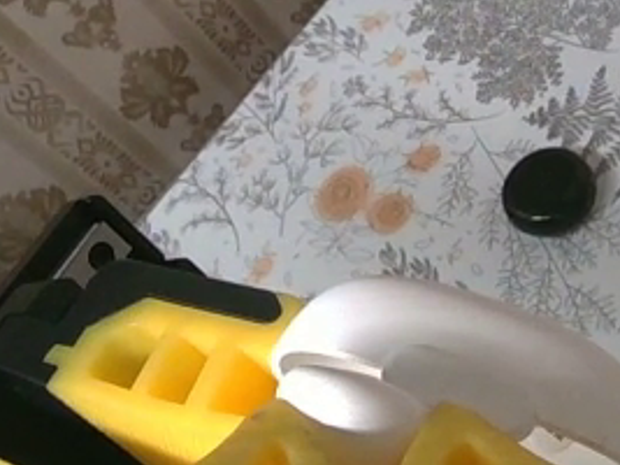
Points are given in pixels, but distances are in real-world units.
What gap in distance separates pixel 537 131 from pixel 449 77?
8.3 centimetres

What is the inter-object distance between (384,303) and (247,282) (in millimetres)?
468

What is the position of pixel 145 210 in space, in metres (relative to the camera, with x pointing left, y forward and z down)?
(0.134, 0.751, -0.019)

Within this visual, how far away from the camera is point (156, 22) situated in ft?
2.252

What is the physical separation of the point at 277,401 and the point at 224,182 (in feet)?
1.771

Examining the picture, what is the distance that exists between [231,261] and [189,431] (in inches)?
17.92

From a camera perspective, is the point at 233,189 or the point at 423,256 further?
the point at 233,189

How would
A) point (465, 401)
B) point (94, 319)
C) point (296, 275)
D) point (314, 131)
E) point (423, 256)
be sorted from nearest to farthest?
point (465, 401) < point (94, 319) < point (423, 256) < point (296, 275) < point (314, 131)

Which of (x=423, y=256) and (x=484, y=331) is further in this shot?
(x=423, y=256)

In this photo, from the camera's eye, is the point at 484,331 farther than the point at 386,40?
No

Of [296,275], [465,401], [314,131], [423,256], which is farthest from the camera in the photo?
[314,131]

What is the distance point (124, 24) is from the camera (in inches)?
26.48

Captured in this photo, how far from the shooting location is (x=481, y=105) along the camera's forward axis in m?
0.536

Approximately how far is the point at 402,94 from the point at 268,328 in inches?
17.98

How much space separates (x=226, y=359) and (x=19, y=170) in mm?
577

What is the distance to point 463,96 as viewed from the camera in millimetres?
548

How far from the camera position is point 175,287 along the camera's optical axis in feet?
0.495

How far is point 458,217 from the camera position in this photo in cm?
50.4

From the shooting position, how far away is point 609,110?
48.2 cm

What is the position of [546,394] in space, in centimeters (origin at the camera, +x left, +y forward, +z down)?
(-2.6, 9.9, 1.7)

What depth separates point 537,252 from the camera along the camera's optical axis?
18.27 inches

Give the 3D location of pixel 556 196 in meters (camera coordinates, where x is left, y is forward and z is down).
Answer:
(-0.124, 0.452, -0.018)

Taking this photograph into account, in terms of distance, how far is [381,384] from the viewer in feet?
0.315
